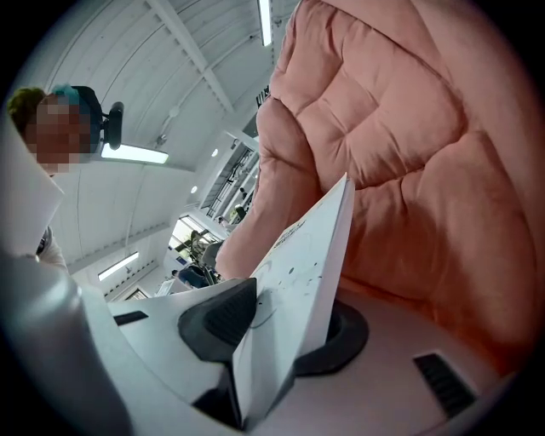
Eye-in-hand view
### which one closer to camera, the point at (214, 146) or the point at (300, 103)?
point at (300, 103)

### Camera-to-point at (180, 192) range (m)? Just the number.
3.2

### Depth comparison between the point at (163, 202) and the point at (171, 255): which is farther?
point at (171, 255)

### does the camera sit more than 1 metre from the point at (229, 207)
Yes

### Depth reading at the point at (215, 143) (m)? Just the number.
3.0

